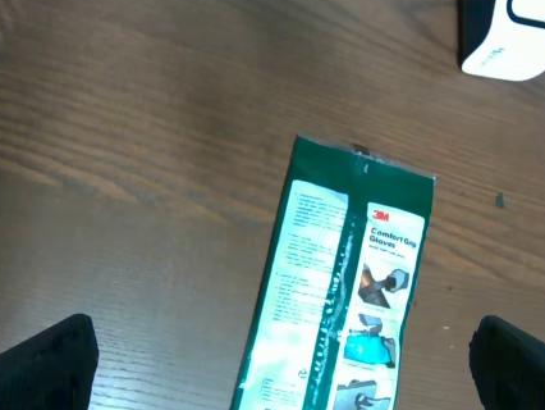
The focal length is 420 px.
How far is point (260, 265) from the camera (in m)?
0.35
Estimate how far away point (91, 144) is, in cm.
33.7
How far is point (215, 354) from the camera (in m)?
0.34
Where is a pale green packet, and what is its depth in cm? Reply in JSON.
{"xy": [319, 374], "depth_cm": 33.8}
